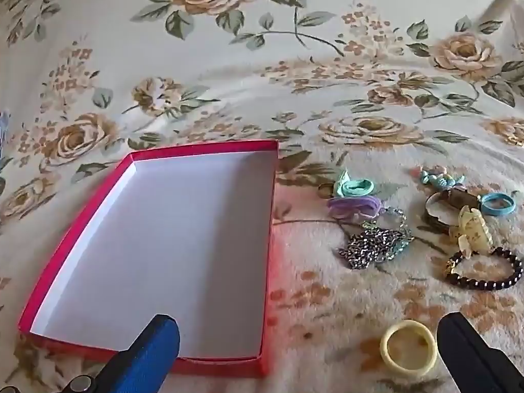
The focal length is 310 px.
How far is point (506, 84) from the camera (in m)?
0.564
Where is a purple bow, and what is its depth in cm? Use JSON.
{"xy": [367, 207], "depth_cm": 28.3}
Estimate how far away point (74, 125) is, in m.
0.466
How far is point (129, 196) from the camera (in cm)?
34.2
